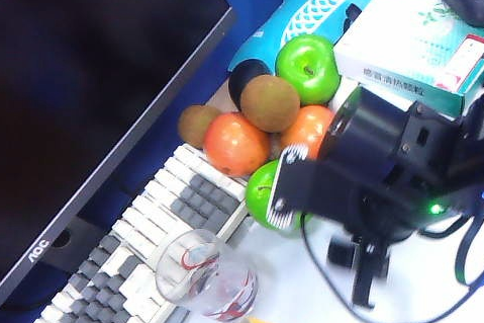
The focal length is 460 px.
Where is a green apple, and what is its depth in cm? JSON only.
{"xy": [304, 63], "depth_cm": 52.5}
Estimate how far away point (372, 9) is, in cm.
49.6
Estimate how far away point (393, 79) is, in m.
0.464
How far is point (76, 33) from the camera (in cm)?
38.3
